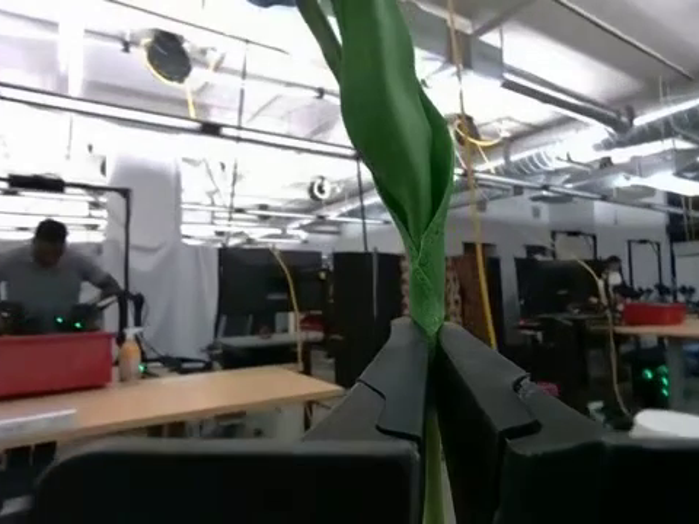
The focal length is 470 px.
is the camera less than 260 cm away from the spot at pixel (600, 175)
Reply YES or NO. NO.
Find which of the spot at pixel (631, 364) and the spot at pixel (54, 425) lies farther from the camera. spot at pixel (631, 364)
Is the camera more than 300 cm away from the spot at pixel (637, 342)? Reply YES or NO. YES.
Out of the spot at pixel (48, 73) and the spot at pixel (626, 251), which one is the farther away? spot at pixel (626, 251)
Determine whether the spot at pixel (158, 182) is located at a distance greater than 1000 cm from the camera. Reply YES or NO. NO.
